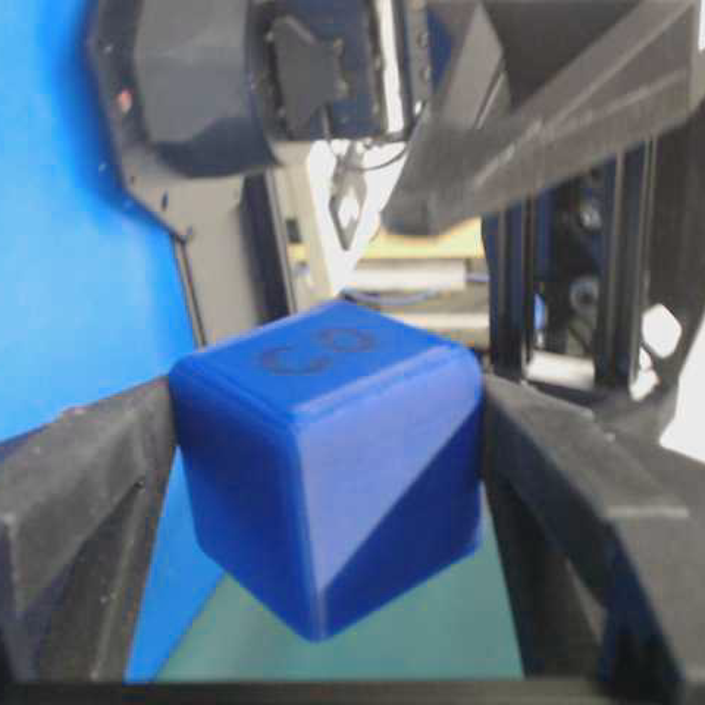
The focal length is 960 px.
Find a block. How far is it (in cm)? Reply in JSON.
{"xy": [326, 470], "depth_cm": 13.0}
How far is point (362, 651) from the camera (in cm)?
65.3
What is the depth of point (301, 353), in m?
0.15
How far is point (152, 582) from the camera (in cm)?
61.8
